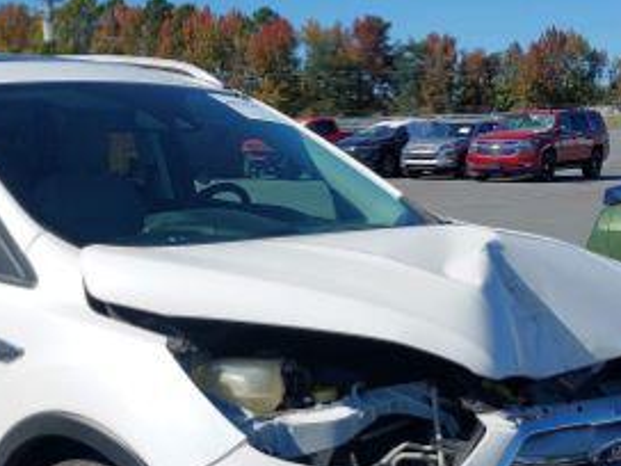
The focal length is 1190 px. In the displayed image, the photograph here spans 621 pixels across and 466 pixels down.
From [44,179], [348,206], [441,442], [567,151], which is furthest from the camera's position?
[567,151]

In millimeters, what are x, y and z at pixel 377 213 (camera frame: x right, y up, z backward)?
(236, 67, -4284)

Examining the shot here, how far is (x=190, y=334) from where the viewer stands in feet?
9.75

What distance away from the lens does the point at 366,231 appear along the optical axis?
388cm

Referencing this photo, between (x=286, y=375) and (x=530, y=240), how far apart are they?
1.23m

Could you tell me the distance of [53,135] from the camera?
12.6ft

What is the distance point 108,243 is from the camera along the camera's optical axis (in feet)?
11.1

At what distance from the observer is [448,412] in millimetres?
2871

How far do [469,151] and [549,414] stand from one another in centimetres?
3003

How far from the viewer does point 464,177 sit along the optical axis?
34314mm

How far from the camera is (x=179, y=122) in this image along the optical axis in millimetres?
4276

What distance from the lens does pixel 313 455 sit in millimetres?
2698

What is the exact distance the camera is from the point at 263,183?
14.0ft

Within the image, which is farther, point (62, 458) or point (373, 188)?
point (373, 188)

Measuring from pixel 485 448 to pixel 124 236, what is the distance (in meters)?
1.33

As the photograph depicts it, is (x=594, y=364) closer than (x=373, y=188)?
Yes

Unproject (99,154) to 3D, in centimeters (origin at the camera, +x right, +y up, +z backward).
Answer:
(-69, 26, -388)

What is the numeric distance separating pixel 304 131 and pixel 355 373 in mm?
1955

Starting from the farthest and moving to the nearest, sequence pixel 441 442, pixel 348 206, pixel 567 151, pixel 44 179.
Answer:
pixel 567 151, pixel 348 206, pixel 44 179, pixel 441 442

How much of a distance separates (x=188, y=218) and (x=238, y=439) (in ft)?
4.23

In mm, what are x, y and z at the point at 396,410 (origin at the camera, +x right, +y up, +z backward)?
(203, -422, -2833)

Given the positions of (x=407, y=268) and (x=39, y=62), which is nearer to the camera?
(x=407, y=268)

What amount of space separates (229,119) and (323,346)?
1665 millimetres
